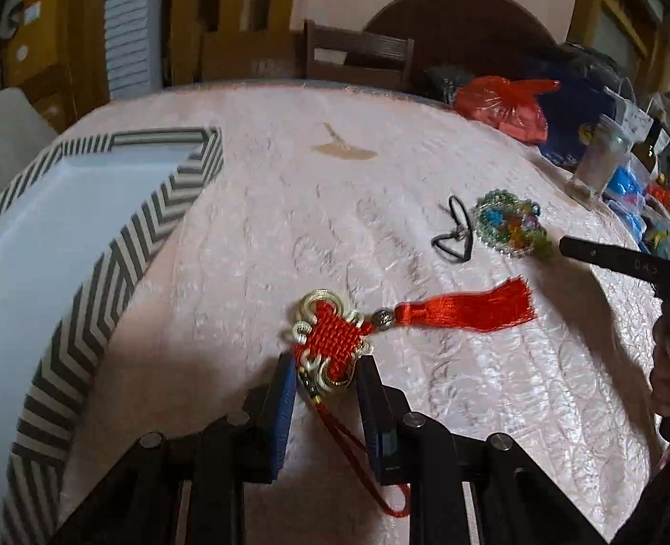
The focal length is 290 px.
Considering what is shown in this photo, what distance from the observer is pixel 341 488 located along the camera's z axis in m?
0.09

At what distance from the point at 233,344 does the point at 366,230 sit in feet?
0.39

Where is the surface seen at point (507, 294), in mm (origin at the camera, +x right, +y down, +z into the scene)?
(118, 14, 174)

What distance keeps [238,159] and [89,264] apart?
16.3cm

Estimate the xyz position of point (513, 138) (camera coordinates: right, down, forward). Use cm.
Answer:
(40.4, -31.0, 52.3)

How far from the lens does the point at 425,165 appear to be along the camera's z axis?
304 mm

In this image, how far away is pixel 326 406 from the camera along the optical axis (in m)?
0.12

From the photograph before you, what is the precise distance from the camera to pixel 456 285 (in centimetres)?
18.0

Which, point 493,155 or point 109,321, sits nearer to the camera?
point 109,321

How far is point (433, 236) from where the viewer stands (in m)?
0.21

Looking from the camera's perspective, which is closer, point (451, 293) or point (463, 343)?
point (463, 343)

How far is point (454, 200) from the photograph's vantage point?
25.8 cm

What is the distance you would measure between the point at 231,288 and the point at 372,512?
0.424 feet

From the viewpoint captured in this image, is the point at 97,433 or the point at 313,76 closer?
the point at 97,433

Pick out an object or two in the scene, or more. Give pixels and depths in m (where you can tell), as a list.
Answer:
- red knot ornament (332, 334): 0.132 m
- pink tablecloth (280, 218): 0.197 m
- box (90, 275): 0.094 m
- black cord (453, 237)

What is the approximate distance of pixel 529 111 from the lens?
0.47 metres

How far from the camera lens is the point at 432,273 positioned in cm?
18.3

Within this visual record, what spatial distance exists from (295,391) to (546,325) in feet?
0.59
